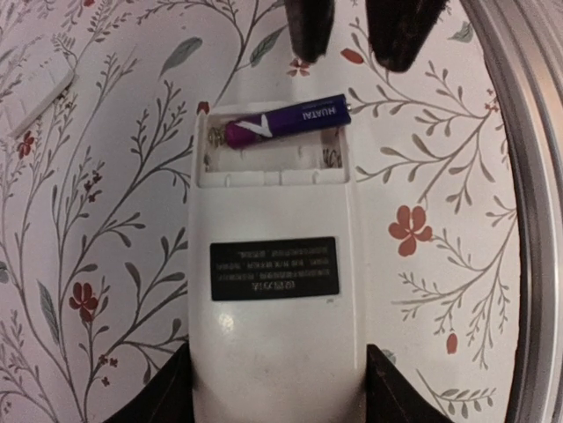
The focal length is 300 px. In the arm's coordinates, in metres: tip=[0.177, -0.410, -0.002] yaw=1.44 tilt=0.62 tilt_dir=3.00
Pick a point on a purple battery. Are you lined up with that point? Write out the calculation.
Purple battery: pixel (323, 114)
Going straight down, the gripper lands at: (279, 359)
Error right in the image ≈ 0.014 m
Error up in the image ≈ 0.082 m
Image right, in the arm's axes = (cos(yaw), sin(yaw)) = (cos(1.44), sin(1.44)) = (0.130, 0.991)
Image up, in the arm's axes = (-sin(yaw), cos(yaw)) = (-0.991, 0.130)
Move = error right × image right + error up × image up = 0.014 × (0.130, 0.991) + 0.082 × (-0.991, 0.130) = (-0.079, 0.025) m
New position = tip + move = (0.177, -0.410) + (-0.079, 0.025) = (0.098, -0.385) m
Length of the move = √((-0.079)² + 0.025²) = 0.083 m
Lined up (within 0.02 m)? 0.083 ≥ 0.02, so no
